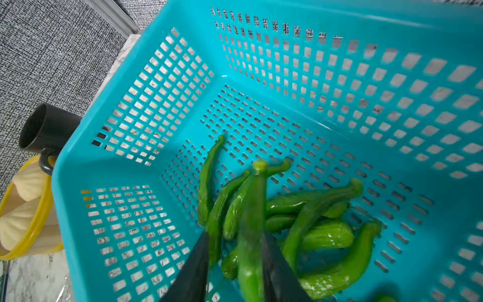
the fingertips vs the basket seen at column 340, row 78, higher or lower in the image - lower
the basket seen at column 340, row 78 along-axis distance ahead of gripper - 0.087 m
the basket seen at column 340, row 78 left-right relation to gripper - right
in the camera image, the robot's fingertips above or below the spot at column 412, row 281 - above
